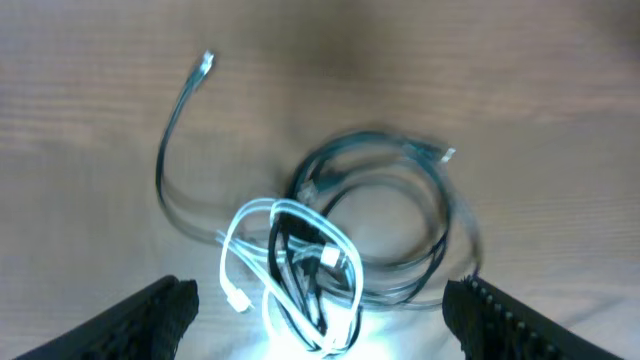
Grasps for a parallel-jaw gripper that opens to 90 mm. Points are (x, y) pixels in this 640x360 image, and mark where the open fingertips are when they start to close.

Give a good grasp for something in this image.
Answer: [[344, 284], [371, 285]]

